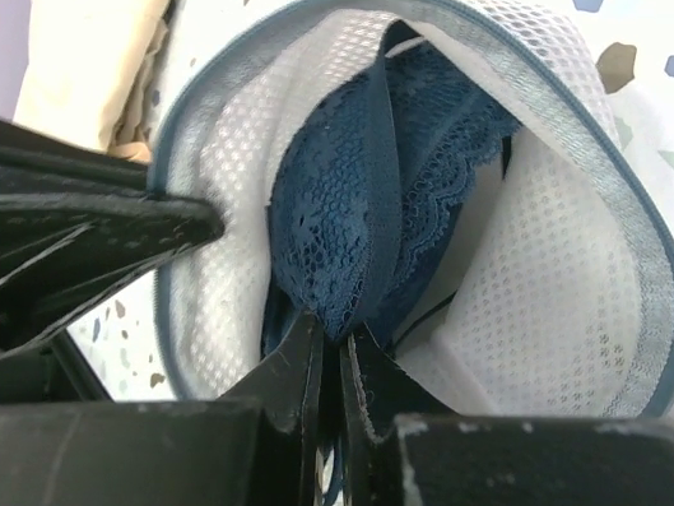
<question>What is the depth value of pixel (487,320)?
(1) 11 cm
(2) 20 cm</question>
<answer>(2)</answer>
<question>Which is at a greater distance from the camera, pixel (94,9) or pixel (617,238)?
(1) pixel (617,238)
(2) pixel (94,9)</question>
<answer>(2)</answer>
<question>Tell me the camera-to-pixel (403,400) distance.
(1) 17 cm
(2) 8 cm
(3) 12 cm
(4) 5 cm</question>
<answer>(2)</answer>
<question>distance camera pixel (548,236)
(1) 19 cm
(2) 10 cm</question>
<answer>(1)</answer>
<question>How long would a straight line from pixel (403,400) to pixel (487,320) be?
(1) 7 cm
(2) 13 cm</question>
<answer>(2)</answer>
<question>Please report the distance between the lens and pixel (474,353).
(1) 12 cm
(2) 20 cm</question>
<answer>(2)</answer>
